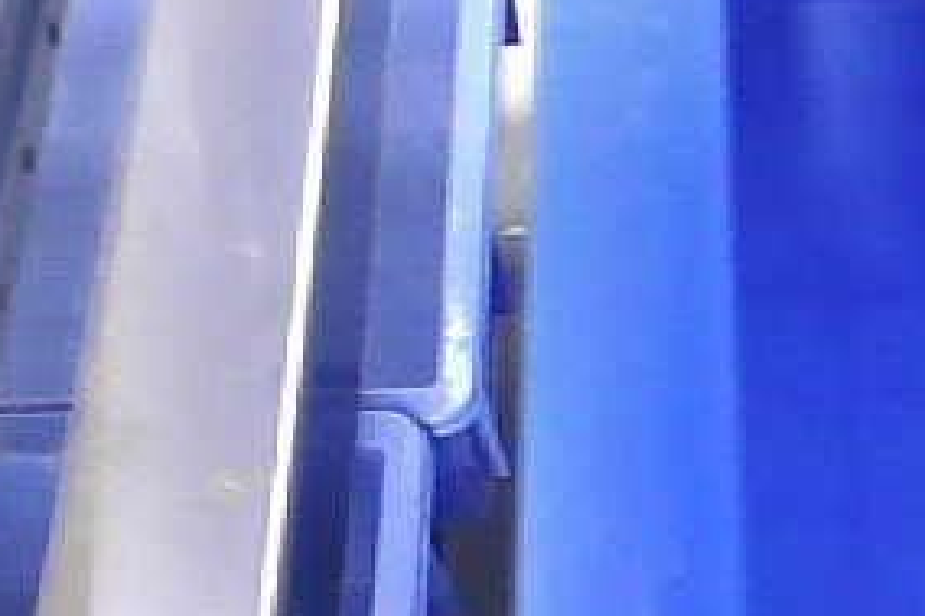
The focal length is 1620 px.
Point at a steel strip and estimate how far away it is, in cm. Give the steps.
Location: (210, 200)
Opposite edges: (97, 316), (302, 352)
Apparent size = √((302 − 97)² + (352 − 316)²) = 208 px
Physical size ≈ 3.6 cm
Depth = focal length × physical size / apparent size = 1620 × 3.6 / 208 = 28.0 cm
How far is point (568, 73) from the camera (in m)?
0.168
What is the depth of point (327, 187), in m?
0.300
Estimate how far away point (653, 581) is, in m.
0.140
